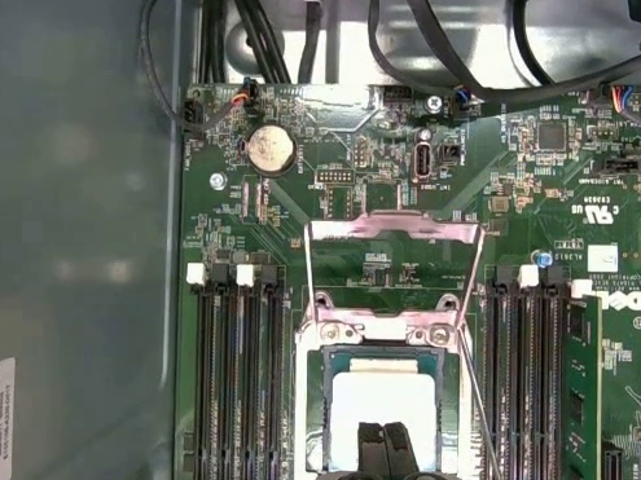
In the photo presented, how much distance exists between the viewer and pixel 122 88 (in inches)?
7.15

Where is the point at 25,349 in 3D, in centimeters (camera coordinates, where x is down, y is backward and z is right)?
(2.8, -13.4, -7.4)

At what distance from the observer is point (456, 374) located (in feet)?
0.710

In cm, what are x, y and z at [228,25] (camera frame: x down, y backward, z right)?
(-10.4, -24.6, -4.4)

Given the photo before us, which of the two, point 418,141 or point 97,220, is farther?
point 418,141

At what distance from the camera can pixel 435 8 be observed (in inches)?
9.26

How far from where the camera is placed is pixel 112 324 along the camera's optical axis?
17.9 cm

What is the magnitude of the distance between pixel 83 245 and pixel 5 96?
51mm

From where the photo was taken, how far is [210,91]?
9.08 inches

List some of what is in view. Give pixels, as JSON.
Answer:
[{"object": "cpu cover", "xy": [391, 223]}]

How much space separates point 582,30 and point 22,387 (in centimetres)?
25.8

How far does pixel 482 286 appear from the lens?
0.713 ft

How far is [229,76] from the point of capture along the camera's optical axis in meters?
0.247

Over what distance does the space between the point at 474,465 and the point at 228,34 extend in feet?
0.742

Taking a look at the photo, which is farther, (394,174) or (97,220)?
(394,174)

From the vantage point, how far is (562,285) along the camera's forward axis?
20.4 cm

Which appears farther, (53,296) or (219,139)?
(219,139)

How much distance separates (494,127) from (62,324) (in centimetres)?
18.0
